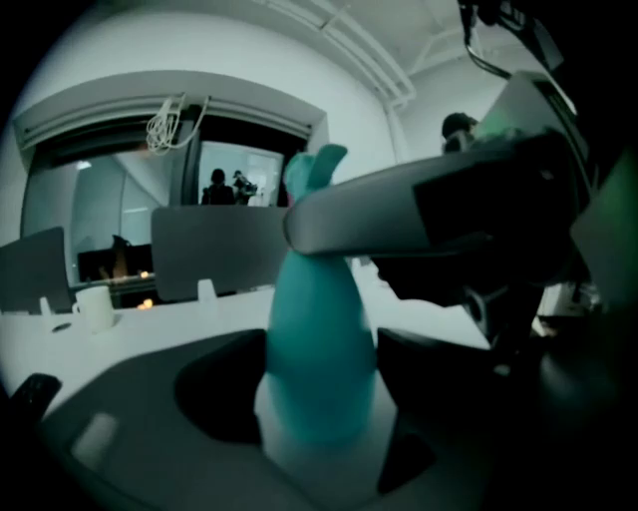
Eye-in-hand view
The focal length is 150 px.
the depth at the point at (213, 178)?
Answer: 808mm.
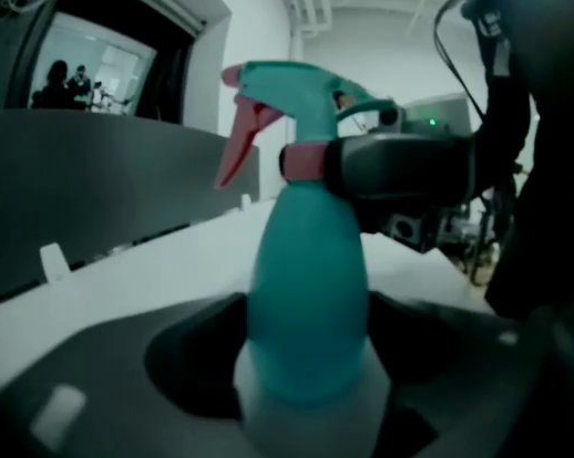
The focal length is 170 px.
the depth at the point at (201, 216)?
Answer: 436mm.
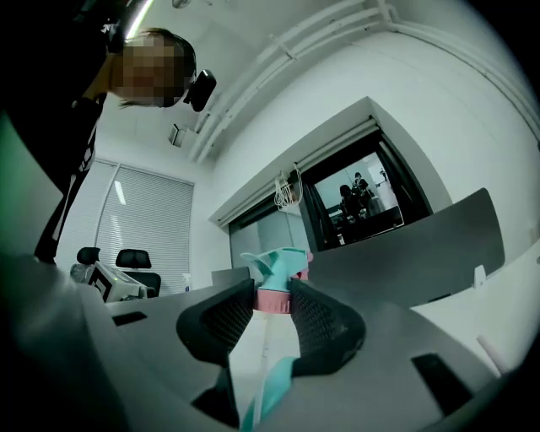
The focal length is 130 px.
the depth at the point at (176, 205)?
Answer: 1498mm.
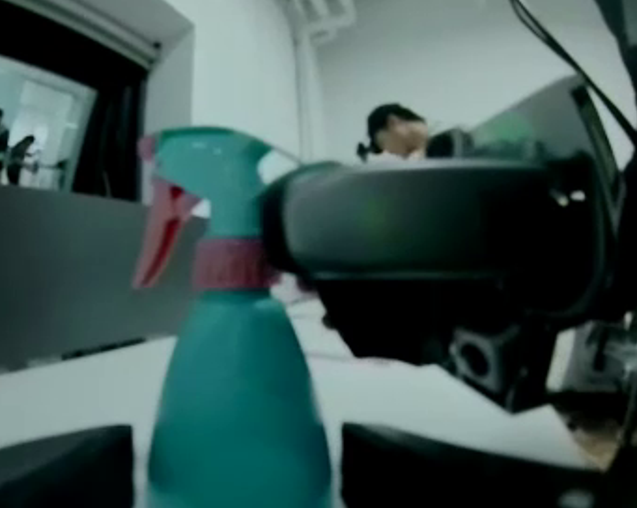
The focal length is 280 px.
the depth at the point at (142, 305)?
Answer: 398mm.
